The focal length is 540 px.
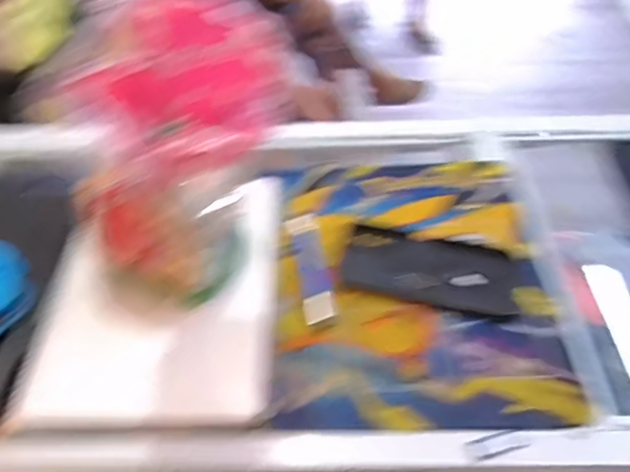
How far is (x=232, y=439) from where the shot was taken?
407 millimetres

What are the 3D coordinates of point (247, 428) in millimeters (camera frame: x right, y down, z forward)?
(-51, 145, 409)

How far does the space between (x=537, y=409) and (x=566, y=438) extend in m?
0.027

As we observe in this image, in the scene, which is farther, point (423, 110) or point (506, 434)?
point (423, 110)

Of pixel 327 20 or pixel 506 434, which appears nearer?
pixel 506 434

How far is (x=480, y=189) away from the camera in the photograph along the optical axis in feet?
1.893

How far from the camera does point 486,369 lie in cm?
44.5

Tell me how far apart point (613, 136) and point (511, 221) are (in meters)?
0.208

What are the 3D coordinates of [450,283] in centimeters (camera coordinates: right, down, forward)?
(12.4, 4.4, 49.9)

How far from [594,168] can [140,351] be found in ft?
1.767

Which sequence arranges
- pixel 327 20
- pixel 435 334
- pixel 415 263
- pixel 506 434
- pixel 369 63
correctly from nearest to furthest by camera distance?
1. pixel 506 434
2. pixel 435 334
3. pixel 415 263
4. pixel 327 20
5. pixel 369 63

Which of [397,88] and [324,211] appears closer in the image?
[324,211]

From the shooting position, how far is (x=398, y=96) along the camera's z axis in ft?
6.721

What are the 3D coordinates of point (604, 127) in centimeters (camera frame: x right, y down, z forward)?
(34.2, -12.9, 64.7)

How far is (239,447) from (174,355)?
0.089 metres

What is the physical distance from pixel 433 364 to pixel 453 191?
20.7cm

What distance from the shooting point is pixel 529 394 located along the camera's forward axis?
427 millimetres

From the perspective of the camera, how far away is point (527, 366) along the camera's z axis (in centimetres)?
44.4

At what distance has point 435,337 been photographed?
46.1 cm

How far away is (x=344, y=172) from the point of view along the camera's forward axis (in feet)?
1.954

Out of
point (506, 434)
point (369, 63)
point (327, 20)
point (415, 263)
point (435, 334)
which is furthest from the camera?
point (369, 63)

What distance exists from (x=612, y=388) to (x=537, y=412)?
0.072 meters

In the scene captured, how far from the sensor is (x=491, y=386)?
0.431m
